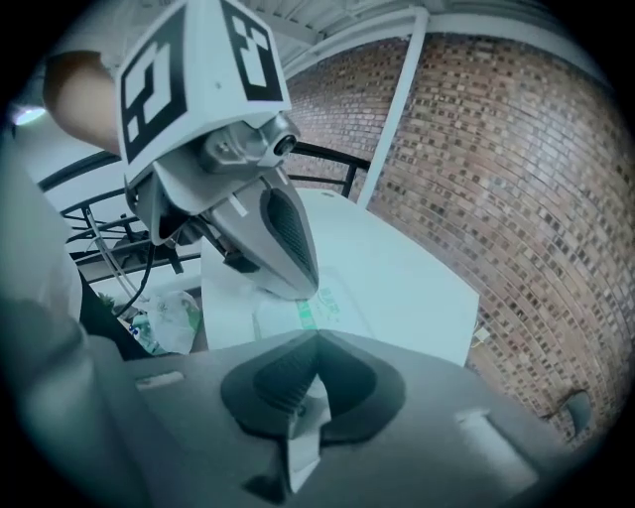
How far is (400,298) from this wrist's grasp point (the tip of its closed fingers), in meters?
0.244

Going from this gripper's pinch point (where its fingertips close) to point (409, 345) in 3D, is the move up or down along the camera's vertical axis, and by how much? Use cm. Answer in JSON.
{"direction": "down", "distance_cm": 9.4}

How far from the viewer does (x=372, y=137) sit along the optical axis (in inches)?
44.52

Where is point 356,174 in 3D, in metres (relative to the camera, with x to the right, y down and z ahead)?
(0.369, -0.779, 1.348)

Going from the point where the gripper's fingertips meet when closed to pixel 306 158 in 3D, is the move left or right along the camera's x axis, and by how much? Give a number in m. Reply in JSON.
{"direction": "left", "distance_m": 0.181}

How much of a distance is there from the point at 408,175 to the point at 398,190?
0.148 metres

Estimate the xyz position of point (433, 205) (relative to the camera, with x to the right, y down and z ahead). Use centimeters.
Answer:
(80.8, -34.0, 89.1)

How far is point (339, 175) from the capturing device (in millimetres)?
1557

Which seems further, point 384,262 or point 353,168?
point 353,168

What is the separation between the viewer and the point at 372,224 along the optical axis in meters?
0.527

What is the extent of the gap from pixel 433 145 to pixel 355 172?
655 millimetres

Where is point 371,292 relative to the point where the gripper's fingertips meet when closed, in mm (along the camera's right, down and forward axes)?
(107, 20, 167)

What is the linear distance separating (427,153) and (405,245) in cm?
91.2

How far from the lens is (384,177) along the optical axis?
1.152 metres

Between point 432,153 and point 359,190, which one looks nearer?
point 432,153

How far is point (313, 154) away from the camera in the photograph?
0.912 meters

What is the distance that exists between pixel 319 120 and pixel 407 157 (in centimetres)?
136.1

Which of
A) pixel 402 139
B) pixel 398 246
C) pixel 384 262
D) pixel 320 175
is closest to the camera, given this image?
pixel 384 262

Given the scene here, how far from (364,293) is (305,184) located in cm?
219.1

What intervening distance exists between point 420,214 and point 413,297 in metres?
0.972

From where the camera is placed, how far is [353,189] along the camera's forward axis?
142.7 cm

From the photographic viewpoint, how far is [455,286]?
353 millimetres

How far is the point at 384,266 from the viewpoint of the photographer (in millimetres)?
351

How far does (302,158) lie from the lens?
2066mm

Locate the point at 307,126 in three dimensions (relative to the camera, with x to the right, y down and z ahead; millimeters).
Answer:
(-173, -1874, 1824)

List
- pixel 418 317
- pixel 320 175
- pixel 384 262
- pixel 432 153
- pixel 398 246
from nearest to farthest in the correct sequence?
pixel 418 317, pixel 384 262, pixel 398 246, pixel 432 153, pixel 320 175
